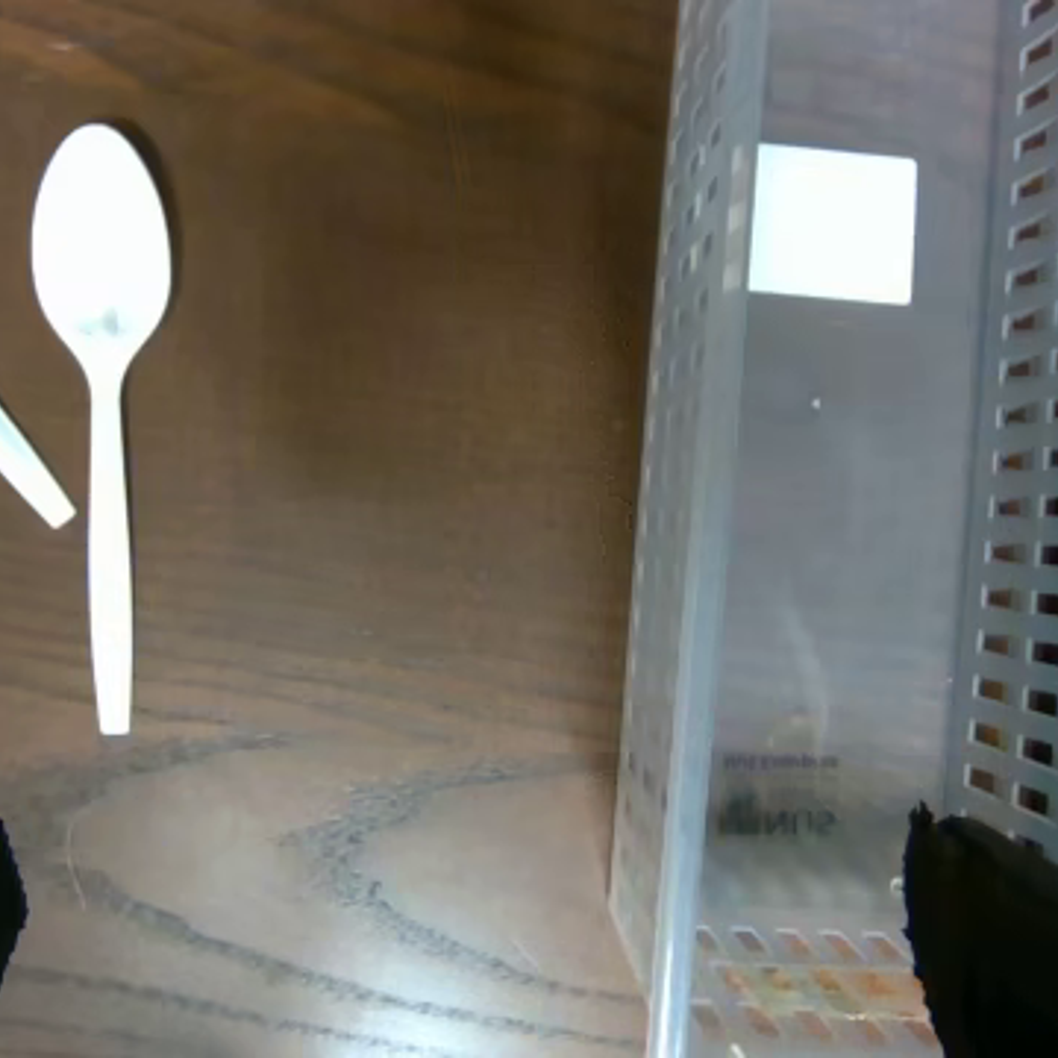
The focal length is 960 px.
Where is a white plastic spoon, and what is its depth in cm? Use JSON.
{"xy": [101, 233], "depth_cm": 27.0}
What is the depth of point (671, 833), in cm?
20.1
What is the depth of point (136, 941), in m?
0.28
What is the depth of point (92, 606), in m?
0.28
